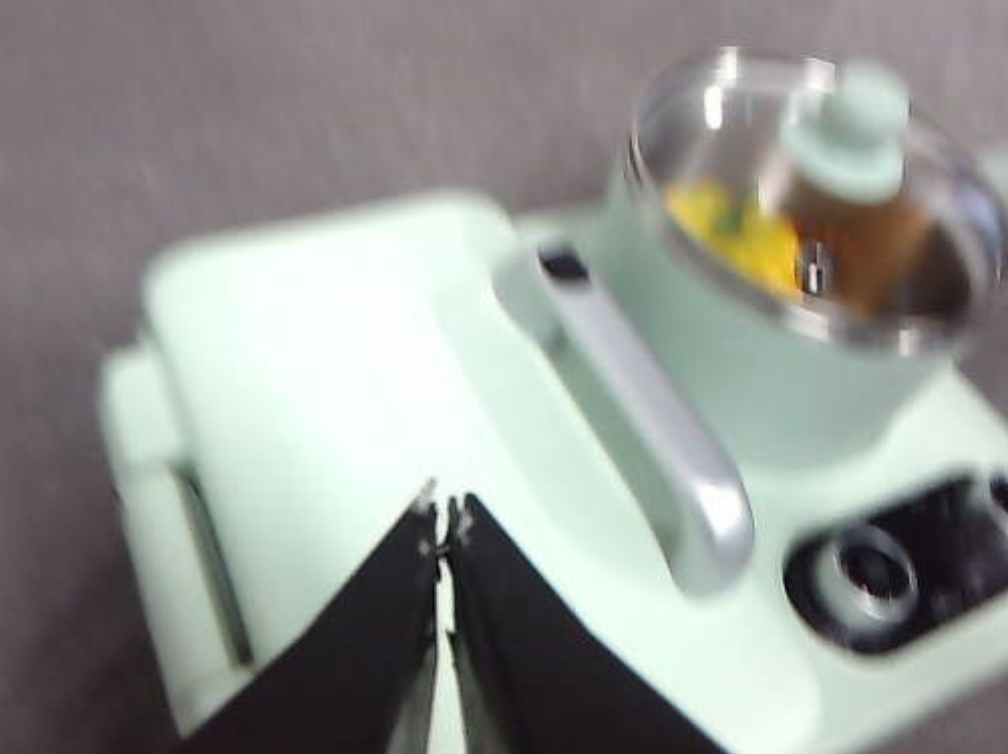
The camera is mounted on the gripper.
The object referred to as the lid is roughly 0.153 m long.
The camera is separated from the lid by 0.398 m.
